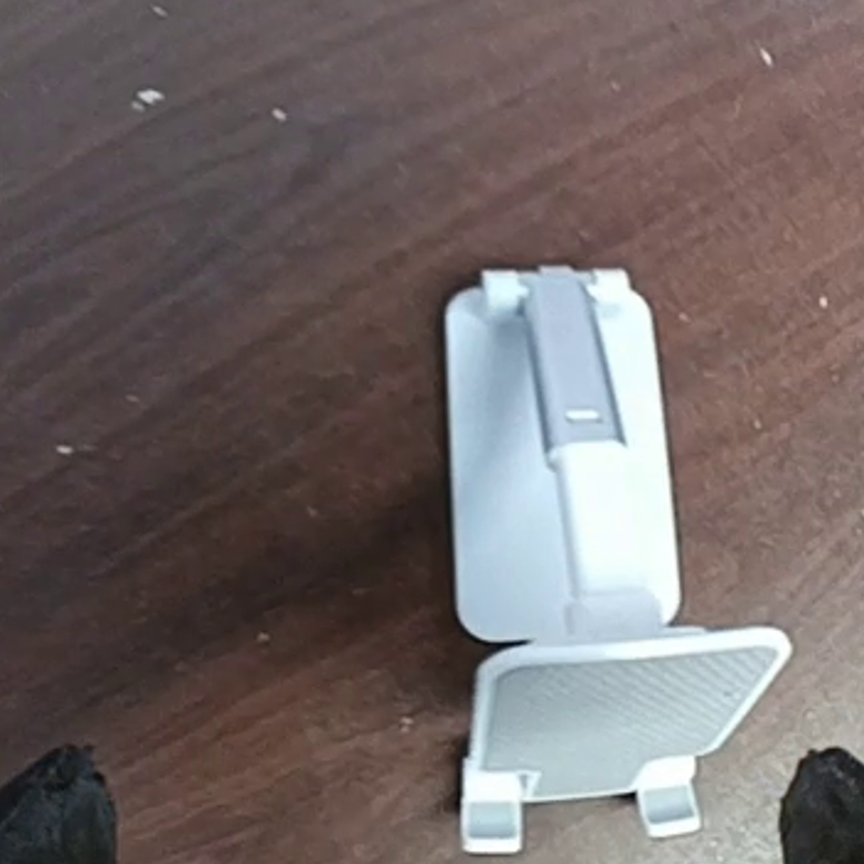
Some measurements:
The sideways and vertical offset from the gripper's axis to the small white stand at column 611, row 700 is 34 mm to the right and 42 mm down.
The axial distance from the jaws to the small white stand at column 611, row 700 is 58 mm.
